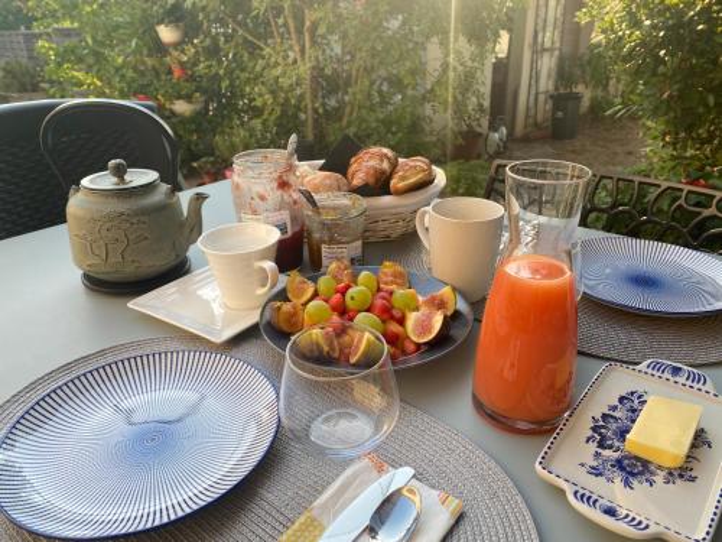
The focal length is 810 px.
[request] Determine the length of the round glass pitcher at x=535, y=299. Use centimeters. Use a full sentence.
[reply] The longest visible dimension of the round glass pitcher at x=535, y=299 is 25.4 centimetres.
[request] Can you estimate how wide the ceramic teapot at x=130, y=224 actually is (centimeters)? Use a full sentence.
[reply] The physical width of the ceramic teapot at x=130, y=224 comes out to 16.3 centimetres.
